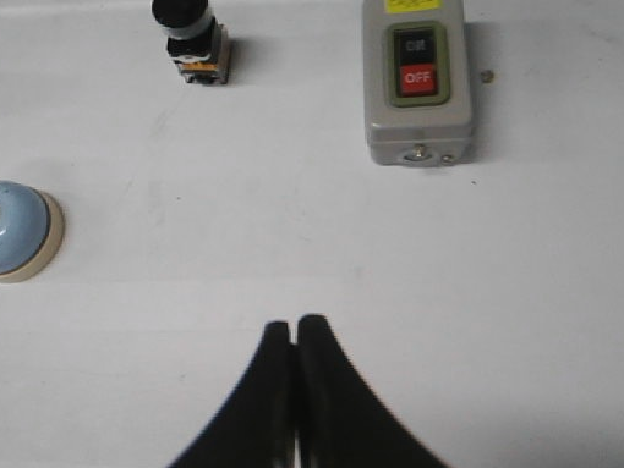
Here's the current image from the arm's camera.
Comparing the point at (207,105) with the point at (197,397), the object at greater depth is the point at (207,105).
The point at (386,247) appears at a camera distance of 0.36m.
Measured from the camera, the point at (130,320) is 0.36m away.
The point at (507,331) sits 0.33m from the camera.
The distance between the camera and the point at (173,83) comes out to 0.41m.
